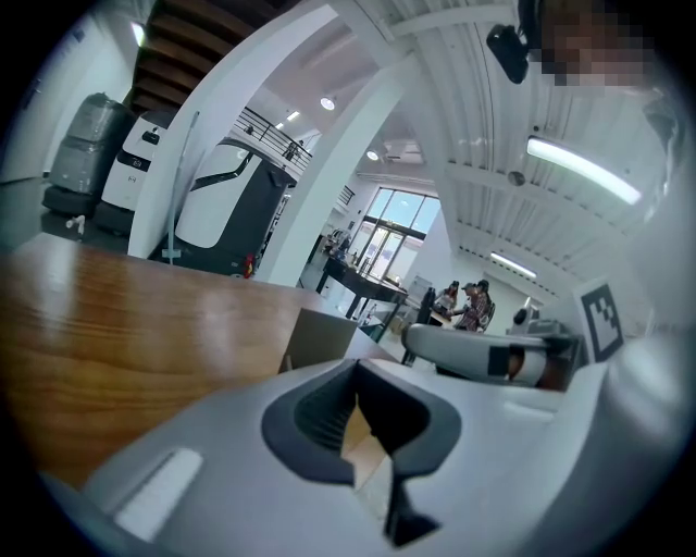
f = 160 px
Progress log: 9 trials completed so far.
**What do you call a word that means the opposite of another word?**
An antonym

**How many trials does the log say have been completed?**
9 trials

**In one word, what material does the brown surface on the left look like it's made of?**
Wood

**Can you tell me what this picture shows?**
A wide-angle view past a gripper and a wooden tabletop into a bright white indoor space with large machines on the left and people in the background.

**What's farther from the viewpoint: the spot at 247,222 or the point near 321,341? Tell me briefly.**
The spot at 247,222, by depth.

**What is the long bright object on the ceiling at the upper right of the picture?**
A ceiling light

